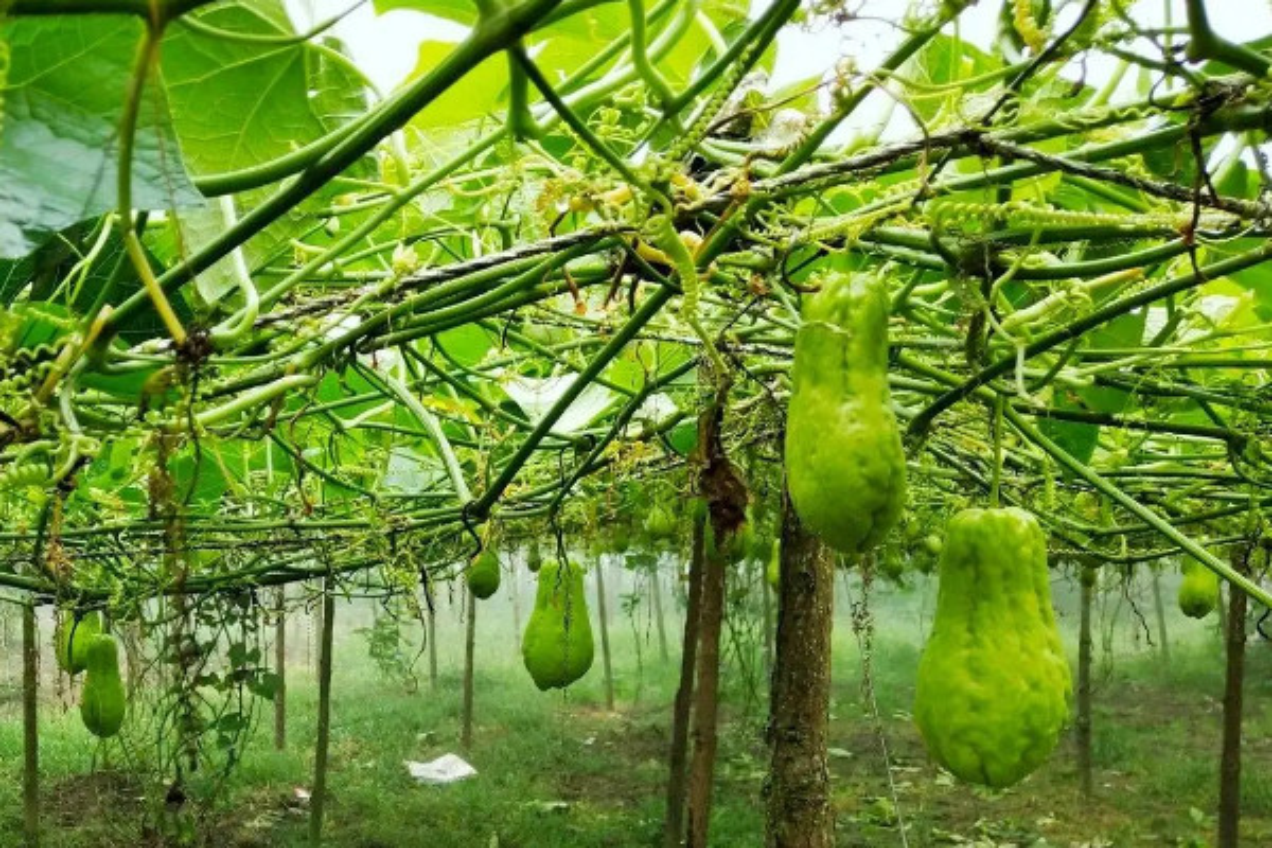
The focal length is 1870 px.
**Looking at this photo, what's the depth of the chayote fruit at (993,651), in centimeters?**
Maybe 124.1 cm.

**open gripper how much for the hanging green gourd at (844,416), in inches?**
Best guess: 2.6 in.

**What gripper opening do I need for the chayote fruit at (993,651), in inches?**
I'd estimate 3.7 in.

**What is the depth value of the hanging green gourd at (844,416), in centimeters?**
Close to 117.6 cm.

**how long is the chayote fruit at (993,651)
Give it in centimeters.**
Looks like 18.3 cm.

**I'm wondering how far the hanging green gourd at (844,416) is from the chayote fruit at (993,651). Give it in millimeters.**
Estimated: 199 mm.

